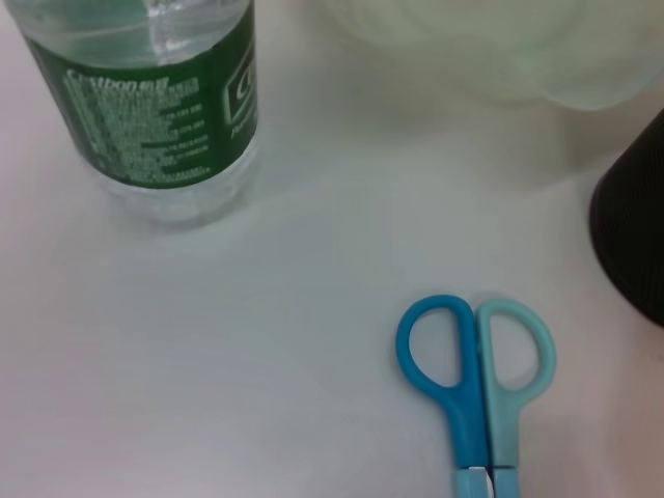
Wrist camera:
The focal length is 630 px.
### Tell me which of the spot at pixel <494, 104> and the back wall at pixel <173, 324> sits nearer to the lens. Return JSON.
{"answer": null}

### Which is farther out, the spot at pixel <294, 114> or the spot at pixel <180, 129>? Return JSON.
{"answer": "spot at pixel <294, 114>"}

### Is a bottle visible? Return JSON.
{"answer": true}

